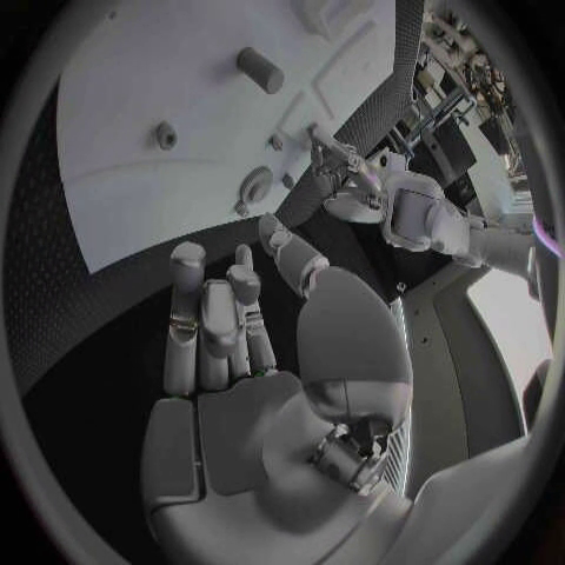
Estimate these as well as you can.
(1) I'd like to know the distance between the surface at (219, 145) and the surface at (159, 132). [millimeters] Leave out the unit.
Solution: 67
(2) the surface at (164, 236) further from lens than the surface at (159, 132)
(yes/no)
Solution: yes
(3) What's the camera's distance to the surface at (256, 163) (millimeters)? Leave out the unit.
Solution: 198
(4) How far is the surface at (414, 320) away from the surface at (164, 236) (millimeters)? Leave out the unit.
Solution: 3045
(5) Say the depth of the surface at (219, 145). [millimeters] Leave out the unit.
Solution: 127
(6) I'd like the distance from the camera to the surface at (403, 263). [millimeters] Leave out the unit.
Solution: 2251
(7) The surface at (257, 161) — depth (millimeters)? Leave out the unit.
Solution: 198
(8) The surface at (414, 320): more than 800 millimetres from the lens or not? (yes/no)
Solution: yes
